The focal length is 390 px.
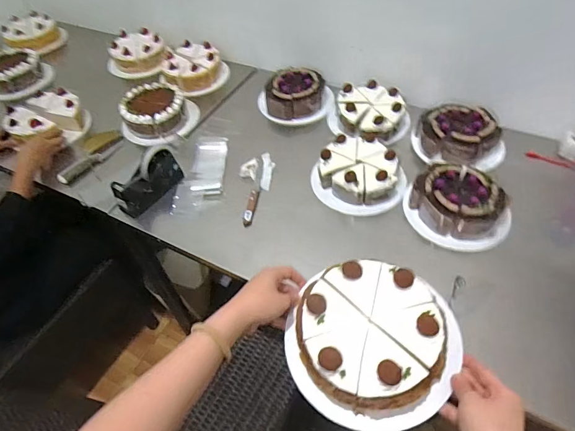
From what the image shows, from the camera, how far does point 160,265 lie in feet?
3.656

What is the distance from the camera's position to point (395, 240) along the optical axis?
0.889m

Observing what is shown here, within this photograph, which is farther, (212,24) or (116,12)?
(116,12)

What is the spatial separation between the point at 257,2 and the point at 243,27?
78 mm

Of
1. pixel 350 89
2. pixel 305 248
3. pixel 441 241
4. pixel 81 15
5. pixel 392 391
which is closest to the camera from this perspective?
pixel 392 391

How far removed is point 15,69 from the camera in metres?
1.125

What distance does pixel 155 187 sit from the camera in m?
0.844

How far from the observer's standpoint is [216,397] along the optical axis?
88.9cm

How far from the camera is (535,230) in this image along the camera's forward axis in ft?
3.219

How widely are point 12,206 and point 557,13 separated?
4.152 ft

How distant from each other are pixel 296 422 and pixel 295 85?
2.626ft

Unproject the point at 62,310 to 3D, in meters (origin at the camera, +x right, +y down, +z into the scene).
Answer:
(-0.609, 0.257, 1.043)

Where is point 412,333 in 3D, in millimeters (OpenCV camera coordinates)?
(143, 135, 440)

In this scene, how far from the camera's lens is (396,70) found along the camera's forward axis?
1000 mm

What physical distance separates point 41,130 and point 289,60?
679mm

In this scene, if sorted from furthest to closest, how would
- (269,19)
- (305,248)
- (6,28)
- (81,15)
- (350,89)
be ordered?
(81,15) > (6,28) > (269,19) > (350,89) > (305,248)

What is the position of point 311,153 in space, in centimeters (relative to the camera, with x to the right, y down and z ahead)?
(6.3, -16.3, 102.0)

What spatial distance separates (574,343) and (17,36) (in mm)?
1832

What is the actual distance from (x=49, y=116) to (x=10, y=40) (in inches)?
16.73

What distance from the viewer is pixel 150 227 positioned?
0.874 meters

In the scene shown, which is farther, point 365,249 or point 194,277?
point 194,277

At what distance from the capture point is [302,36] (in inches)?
42.80
